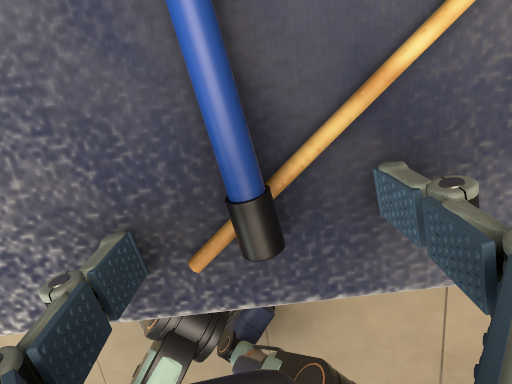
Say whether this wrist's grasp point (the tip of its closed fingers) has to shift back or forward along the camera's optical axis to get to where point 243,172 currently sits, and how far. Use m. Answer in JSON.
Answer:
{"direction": "back", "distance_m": 0.021}

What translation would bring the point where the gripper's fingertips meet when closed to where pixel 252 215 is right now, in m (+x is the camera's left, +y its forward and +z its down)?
(0.001, -0.017, -0.006)

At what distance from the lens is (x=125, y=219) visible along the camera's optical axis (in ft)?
0.579

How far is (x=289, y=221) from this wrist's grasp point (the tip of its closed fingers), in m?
0.017

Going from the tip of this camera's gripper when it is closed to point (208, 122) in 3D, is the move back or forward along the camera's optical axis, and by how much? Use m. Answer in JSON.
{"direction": "back", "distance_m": 0.026}

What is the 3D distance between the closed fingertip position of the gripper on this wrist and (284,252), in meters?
0.022

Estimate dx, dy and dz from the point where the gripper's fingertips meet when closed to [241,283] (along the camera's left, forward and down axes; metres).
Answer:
(0.007, 0.018, 0.030)

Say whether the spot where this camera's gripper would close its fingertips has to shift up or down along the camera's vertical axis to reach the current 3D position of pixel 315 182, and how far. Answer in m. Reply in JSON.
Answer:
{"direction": "up", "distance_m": 0.020}

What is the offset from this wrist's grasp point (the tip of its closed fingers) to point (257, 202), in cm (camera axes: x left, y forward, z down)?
(-0.1, -1.8, -1.2)

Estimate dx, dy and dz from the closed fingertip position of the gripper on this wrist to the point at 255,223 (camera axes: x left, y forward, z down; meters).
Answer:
(0.000, -0.016, -0.003)

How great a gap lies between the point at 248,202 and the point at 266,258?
2.7 centimetres

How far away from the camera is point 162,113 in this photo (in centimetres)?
15.9

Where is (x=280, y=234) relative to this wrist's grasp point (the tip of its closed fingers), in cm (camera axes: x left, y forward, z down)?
(-1.1, -0.8, 0.2)

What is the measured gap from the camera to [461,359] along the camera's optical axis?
1.121 meters

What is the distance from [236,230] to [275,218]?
0.057 feet

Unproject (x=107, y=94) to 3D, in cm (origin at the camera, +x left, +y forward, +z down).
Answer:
(6.1, 15.6, -4.0)

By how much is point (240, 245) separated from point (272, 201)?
24 millimetres

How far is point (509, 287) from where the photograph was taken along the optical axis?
84 millimetres

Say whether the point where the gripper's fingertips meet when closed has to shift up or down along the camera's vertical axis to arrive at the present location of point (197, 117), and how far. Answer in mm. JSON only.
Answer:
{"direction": "up", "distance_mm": 47}

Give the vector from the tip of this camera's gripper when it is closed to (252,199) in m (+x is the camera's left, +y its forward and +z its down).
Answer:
(0.001, -0.018, -0.013)
